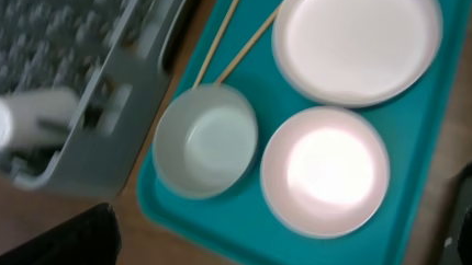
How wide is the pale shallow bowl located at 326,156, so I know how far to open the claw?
0.13 meters
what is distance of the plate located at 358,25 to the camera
0.42 meters
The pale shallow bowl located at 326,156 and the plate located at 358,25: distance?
0.16 meters
